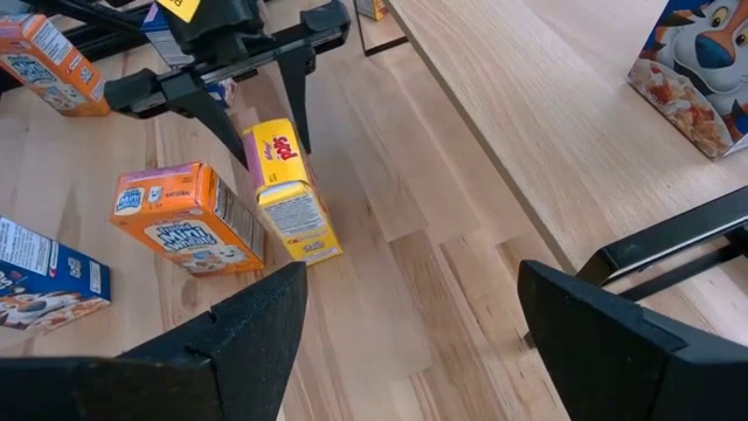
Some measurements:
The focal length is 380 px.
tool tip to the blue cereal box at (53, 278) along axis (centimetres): 17.9
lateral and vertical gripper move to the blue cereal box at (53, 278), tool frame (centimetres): left 28.7, then down 10.9
